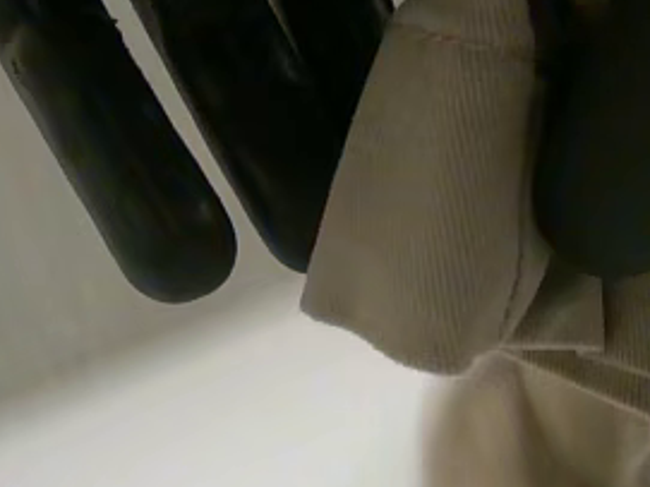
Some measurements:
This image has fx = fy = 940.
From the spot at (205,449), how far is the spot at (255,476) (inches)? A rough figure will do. That's roughly 2 in.
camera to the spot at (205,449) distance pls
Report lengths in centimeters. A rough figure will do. Approximately 49 cm.
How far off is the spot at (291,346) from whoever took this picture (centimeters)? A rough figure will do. 57 cm from the camera.
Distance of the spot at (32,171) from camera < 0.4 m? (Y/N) N
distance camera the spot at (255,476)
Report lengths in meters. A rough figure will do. The spot at (255,476) sits about 0.45 m away.
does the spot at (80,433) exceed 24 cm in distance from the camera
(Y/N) Y
